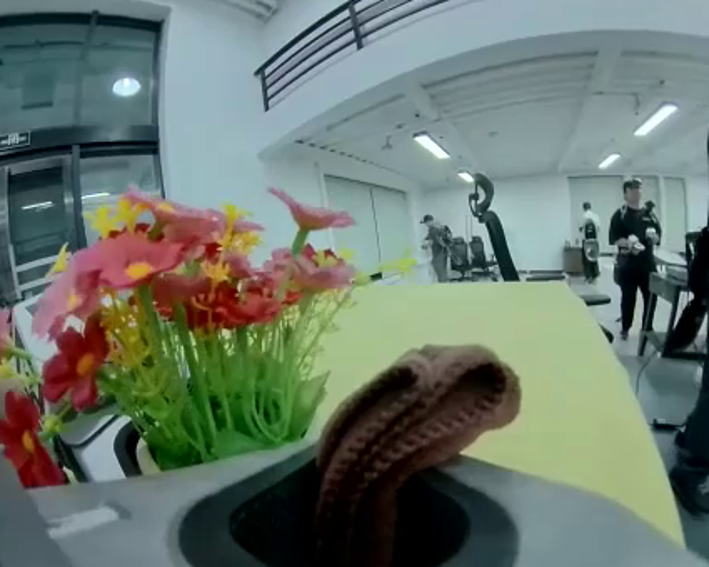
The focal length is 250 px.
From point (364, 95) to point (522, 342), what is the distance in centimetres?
269.4

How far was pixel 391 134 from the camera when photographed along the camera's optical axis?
12.082ft

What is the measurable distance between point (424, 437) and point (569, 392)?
261mm

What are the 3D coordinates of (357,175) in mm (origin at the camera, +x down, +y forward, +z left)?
(-2117, 4834, -64)

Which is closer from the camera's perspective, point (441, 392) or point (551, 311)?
point (441, 392)

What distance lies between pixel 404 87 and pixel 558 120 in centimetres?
264.6

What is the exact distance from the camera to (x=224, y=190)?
9.217ft

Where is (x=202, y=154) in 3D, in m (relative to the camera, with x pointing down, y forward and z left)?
(-1.543, 2.568, 1.744)

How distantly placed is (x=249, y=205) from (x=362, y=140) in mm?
2102

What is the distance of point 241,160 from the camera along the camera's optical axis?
2.96m

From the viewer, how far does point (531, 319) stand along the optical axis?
43.7 centimetres

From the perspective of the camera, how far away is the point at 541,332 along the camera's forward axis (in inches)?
14.74

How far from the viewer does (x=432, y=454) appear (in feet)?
0.25

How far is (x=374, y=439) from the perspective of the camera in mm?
77

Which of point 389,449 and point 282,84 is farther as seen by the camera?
point 282,84

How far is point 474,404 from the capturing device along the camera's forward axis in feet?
0.26

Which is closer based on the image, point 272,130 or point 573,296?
point 573,296

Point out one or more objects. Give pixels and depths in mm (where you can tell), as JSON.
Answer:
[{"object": "flowers", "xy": [179, 309]}, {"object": "brown knitted cloth", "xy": [396, 452], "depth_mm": 75}]
